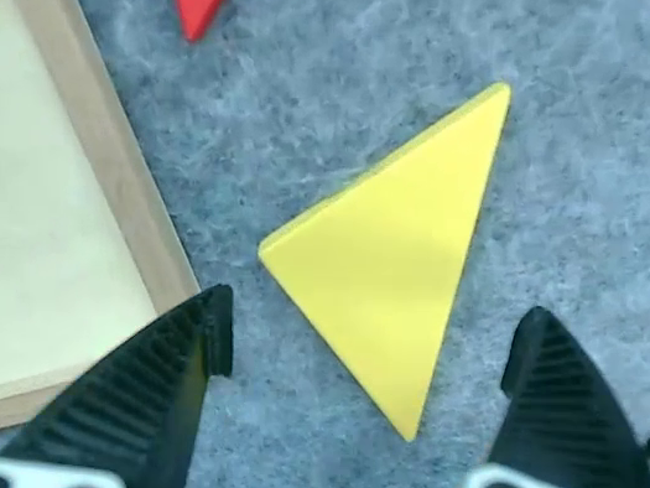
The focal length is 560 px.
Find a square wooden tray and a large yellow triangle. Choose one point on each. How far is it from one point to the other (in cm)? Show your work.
Square wooden tray: pixel (19, 245), depth ≈ 14.9 cm
Large yellow triangle: pixel (370, 261), depth ≈ 13.3 cm
Offset across the image ≈ 9.1 cm
Depth offset = 14.9 - 13.3 = 1.6 cm
Straight-line distance = √(offset across the image² + depth offset²) = √(9.1² + 1.6²) = 9.2 cm
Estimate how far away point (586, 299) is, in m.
0.139
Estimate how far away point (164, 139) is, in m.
0.136
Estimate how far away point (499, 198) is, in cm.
13.3
